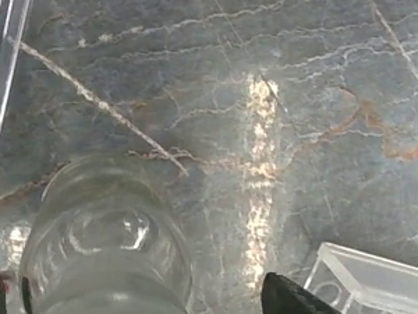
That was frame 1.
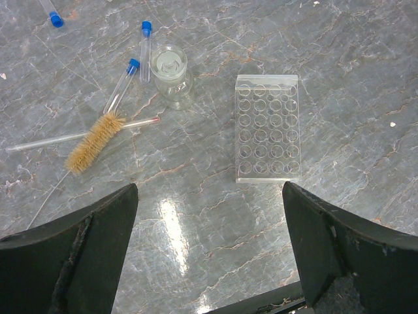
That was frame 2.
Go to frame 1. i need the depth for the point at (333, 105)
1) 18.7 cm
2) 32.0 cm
1)
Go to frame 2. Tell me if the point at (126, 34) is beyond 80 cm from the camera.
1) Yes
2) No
2)
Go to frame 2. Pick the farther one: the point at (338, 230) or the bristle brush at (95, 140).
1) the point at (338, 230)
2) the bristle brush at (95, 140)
2)
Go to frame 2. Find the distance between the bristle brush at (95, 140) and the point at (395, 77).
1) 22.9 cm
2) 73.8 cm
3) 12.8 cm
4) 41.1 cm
4)
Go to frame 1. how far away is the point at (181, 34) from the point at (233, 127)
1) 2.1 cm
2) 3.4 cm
2)
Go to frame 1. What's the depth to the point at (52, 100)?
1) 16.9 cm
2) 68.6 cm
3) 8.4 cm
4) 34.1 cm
1)
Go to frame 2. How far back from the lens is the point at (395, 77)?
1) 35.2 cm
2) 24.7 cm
1)
